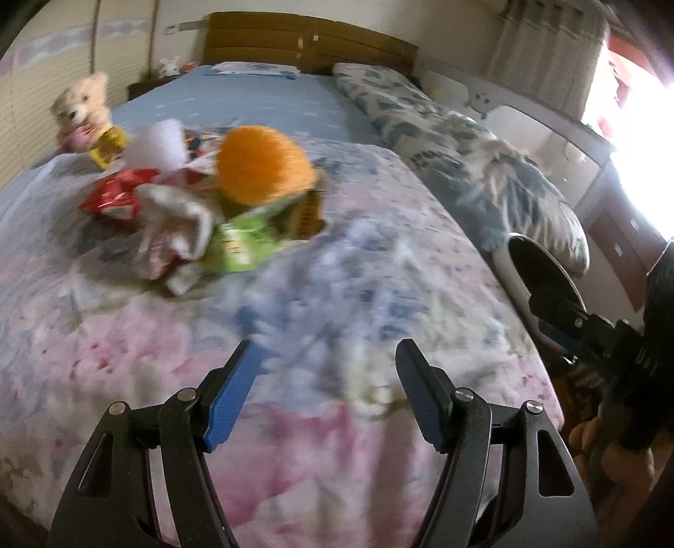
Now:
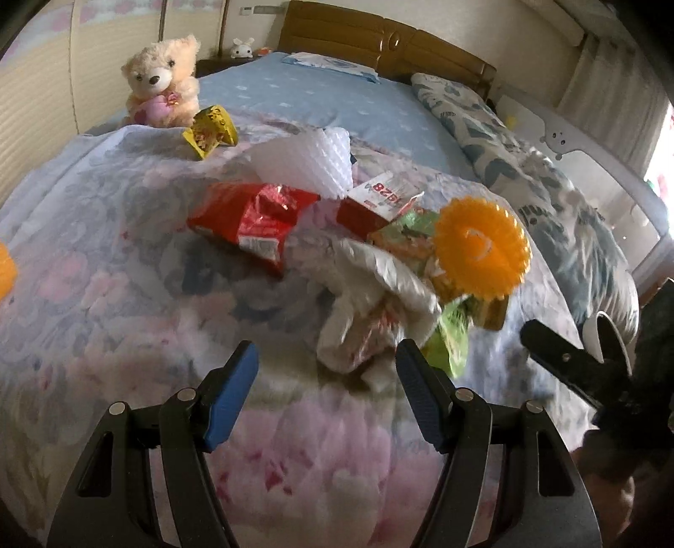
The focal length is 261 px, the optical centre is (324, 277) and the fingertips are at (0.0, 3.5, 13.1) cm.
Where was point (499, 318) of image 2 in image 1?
[310, 227]
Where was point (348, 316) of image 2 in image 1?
[146, 236]
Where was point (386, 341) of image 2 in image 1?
[170, 247]
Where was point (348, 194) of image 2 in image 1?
[187, 165]
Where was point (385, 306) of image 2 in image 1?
[169, 222]
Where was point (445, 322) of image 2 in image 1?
[241, 234]
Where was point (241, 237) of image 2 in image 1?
[105, 208]
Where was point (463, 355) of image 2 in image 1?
[258, 259]
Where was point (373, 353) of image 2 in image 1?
[169, 261]
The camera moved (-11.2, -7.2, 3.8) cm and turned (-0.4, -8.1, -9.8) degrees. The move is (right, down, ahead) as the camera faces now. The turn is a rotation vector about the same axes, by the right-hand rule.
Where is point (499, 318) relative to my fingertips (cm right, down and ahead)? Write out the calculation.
Same point in image 1: (310, 227)
Lens distortion: too large to triangulate
Depth by eye ≈ 17.0 cm
Right of the camera ≈ 13.8 cm
Down from the camera ≈ 3.2 cm
Offset = (right, down, depth) - fingertips = (13.8, 3.2, 17.0) - (0.0, 3.5, 13.1) = (13.8, -0.3, 3.9) cm
Between the fingers? no
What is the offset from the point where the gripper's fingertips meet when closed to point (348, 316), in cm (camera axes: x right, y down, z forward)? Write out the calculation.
Same point in image 1: (146, 236)
Lens distortion: too large to triangulate
Depth by eye ≈ 13.6 cm
Right of the camera = (x - centre x) · depth / focal length = (348 - 324) · 13.6 / 261 = 1.3 cm
Down from the camera = (y - centre y) · depth / focal length = (316 - 277) · 13.6 / 261 = 2.0 cm
Offset = (right, down, depth) - fingertips = (1.3, 2.0, 13.6) - (0.0, 3.5, 13.1) = (1.3, -1.5, 0.5) cm
Between the fingers? maybe
